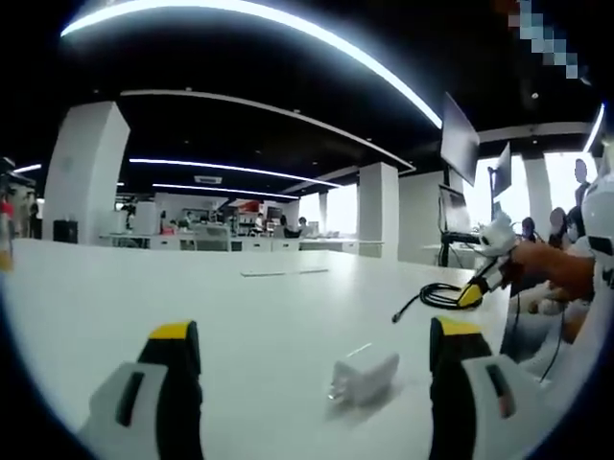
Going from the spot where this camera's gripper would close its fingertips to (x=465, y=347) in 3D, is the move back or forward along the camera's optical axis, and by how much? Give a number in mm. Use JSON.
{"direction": "back", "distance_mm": 70}

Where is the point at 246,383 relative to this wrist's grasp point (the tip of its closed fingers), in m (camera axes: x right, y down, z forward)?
(-0.055, 0.087, 0.009)

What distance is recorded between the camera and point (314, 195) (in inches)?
265.89

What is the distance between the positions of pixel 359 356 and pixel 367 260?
33.61 inches

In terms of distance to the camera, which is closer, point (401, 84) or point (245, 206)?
point (401, 84)

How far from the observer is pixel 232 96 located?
218.4cm

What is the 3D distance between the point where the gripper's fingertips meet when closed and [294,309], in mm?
230

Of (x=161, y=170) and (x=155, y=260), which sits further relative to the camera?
(x=161, y=170)

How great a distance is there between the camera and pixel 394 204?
490.7 centimetres

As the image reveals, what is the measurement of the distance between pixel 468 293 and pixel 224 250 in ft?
7.045

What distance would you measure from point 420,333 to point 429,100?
3.035m

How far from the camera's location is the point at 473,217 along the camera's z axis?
3.374m

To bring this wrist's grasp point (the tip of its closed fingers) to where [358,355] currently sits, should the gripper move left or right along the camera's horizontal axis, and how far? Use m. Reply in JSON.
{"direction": "right", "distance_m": 0.040}

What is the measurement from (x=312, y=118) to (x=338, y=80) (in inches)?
34.09

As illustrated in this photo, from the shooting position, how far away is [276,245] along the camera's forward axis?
8.881 feet

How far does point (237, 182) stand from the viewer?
591.6 cm

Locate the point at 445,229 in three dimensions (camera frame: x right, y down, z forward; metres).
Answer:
(0.629, 0.004, 0.796)

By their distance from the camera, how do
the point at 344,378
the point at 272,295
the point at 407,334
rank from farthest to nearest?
1. the point at 272,295
2. the point at 407,334
3. the point at 344,378

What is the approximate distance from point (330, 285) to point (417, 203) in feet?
18.321

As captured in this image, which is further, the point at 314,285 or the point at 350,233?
the point at 350,233

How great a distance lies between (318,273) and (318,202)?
619.3 centimetres

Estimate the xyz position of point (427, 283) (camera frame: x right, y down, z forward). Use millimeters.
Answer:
(325, 152, 484)

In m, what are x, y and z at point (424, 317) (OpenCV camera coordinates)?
(0.186, 0.146, 0.270)

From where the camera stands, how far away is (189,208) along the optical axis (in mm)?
5815

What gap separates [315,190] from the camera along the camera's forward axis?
6.608m

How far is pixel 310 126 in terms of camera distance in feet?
11.020

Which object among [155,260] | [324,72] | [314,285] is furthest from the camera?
[324,72]
